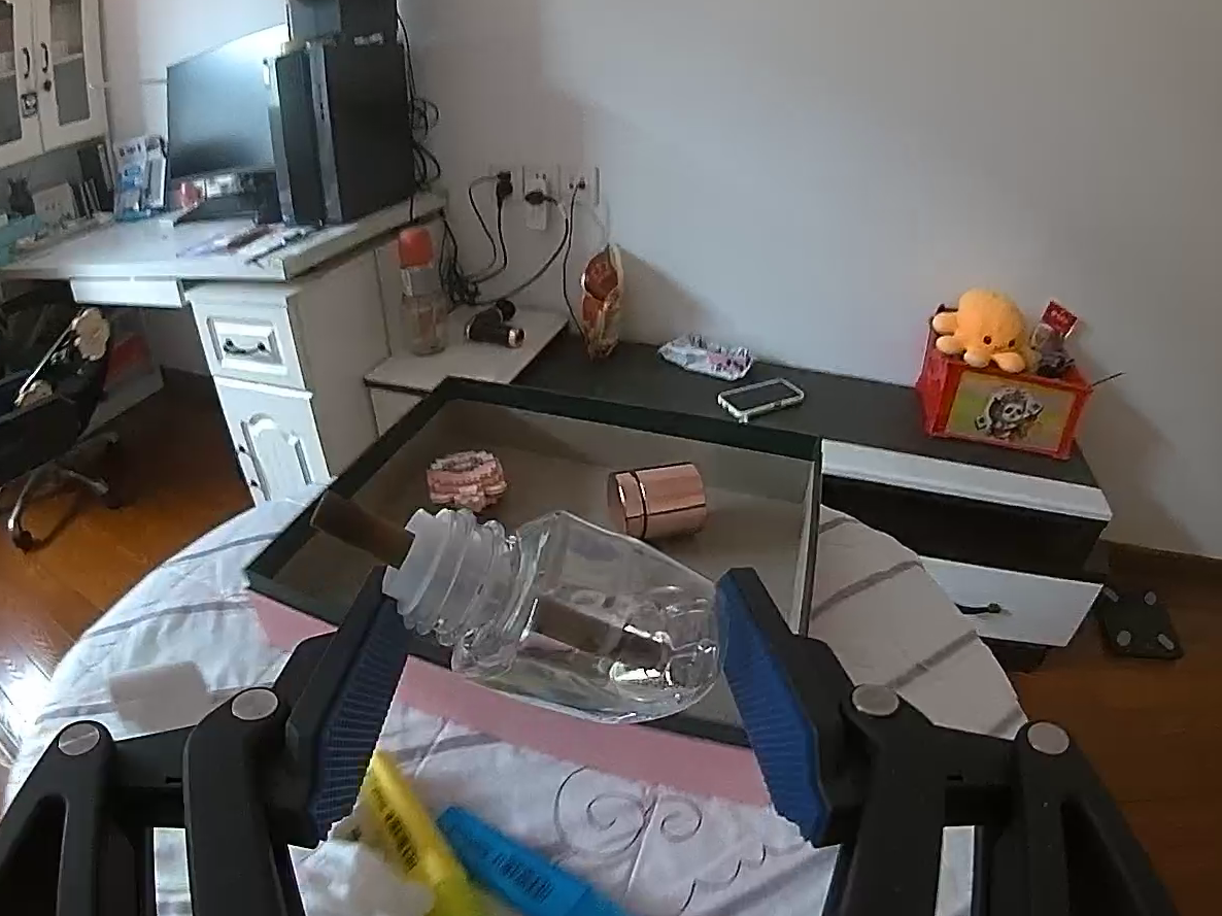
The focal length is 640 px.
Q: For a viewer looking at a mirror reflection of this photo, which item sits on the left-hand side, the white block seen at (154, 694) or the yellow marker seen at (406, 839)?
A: The yellow marker
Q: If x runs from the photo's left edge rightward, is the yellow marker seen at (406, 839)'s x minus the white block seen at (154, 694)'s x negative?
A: No
